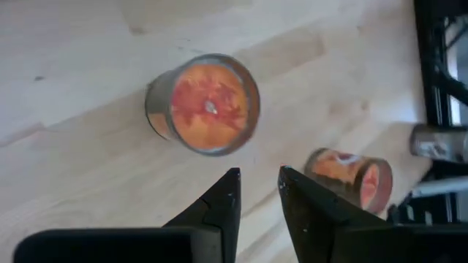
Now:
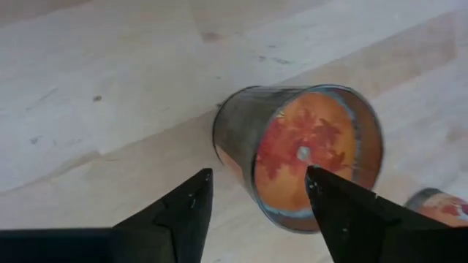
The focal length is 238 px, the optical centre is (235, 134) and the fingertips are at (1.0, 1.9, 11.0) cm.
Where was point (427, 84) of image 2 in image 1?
[308, 72]
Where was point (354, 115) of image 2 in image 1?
[242, 80]
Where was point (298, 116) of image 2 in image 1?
[203, 80]
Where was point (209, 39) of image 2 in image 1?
[137, 33]
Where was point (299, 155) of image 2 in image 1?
[207, 108]
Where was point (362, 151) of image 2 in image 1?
[250, 105]
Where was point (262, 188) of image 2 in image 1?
[181, 131]
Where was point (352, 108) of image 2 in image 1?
[240, 75]
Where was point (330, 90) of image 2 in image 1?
[223, 62]
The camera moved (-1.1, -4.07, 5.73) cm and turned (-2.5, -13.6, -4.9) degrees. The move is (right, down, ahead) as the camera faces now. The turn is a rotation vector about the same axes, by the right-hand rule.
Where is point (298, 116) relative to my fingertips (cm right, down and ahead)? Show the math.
Match in image 1: (203, 80)
Lens distortion: small
Corrected for the turn = (203, 80) rotated by (2.5, 13.6, 4.9) degrees = (265, 69)
Shift in y = 69 - 116 = -47 px
Pixels from centre = 69 - 134 = -65 px
Depth = (focal length × move down - pixels from centre × move ahead) / shift = (238 × (-4.07) - (-65) × 5.73) / (-47) = (-968.66 - (-372.45)) / (-47) = -596.21 / (-47) = 12.7 cm
Right of the camera = (x - centre x) × depth / focal length = (298 - 235) × 12.7 / 238 = 3.4 cm
Down from the camera = (y - centre y) × depth / focal length = (116 - 134) × 12.7 / 238 = -1.0 cm
Offset = (right, down, depth) - fingertips = (3.4, -1.0, 12.7) - (1.0, 1.9, 11.0) = (2.4, -2.9, 1.7) cm
Between the fingers? no
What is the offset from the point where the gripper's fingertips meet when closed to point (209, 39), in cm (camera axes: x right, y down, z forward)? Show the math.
Match in image 1: (137, 33)
Lens distortion: small, but the parallax is too slight for a reliable depth
Depth ≈ 17.4 cm
Right of the camera = (x - centre x) × depth / focal length = (209 - 235) × 17.4 / 238 = -1.9 cm
Down from the camera = (y - centre y) × depth / focal length = (39 - 134) × 17.4 / 238 = -6.9 cm
Offset = (right, down, depth) - fingertips = (-1.9, -6.9, 17.4) - (1.0, 1.9, 11.0) = (-2.9, -8.8, 6.4) cm
Between the fingers? no
